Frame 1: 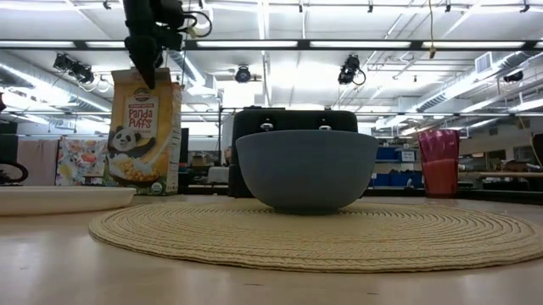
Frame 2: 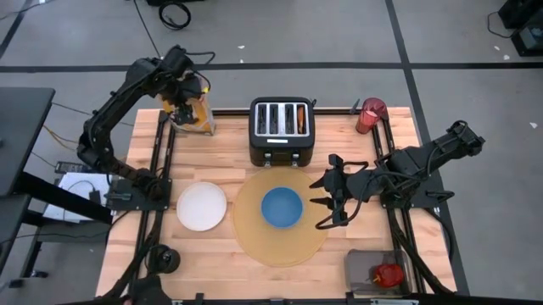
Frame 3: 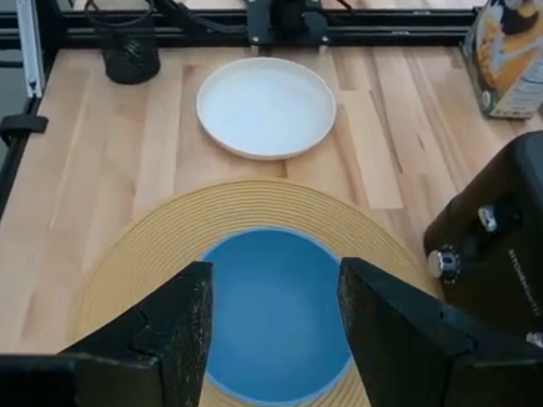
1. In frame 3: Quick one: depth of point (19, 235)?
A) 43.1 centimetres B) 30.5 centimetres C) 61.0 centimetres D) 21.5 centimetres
A
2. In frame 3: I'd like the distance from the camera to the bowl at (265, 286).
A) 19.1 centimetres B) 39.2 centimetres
B
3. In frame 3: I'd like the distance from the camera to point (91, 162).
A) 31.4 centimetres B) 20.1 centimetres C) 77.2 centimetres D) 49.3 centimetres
D
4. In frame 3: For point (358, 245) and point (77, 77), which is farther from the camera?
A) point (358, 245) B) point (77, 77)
B
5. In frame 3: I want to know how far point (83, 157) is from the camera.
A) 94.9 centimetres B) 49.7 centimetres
B
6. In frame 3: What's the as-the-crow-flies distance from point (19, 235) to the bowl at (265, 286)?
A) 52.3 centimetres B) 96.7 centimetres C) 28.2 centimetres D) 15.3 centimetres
C
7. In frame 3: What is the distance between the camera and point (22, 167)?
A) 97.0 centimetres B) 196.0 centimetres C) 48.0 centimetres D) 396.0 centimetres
C
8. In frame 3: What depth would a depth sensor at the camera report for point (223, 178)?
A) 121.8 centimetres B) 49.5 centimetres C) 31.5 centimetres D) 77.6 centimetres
B
